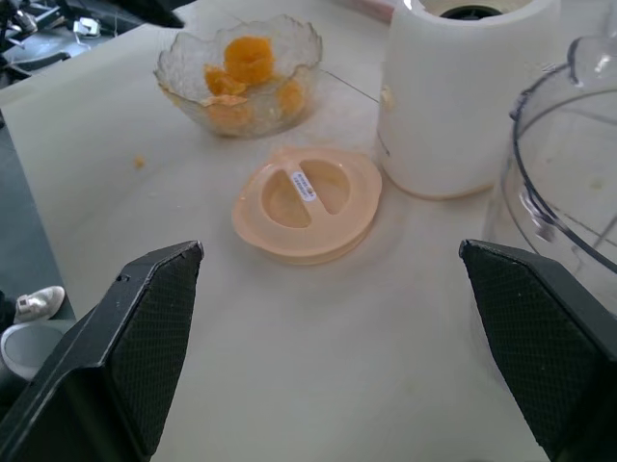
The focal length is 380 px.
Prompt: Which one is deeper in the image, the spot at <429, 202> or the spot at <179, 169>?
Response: The spot at <179, 169>.

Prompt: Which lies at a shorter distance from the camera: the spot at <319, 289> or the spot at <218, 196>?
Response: The spot at <319, 289>.

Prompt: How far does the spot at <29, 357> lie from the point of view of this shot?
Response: 15.4 in.

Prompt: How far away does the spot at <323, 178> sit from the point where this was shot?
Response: 13.9 in.

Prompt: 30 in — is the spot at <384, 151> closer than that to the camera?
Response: Yep.

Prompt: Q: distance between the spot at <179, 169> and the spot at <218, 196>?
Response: 2.7 in.

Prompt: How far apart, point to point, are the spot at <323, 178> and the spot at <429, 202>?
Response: 3.8 in.

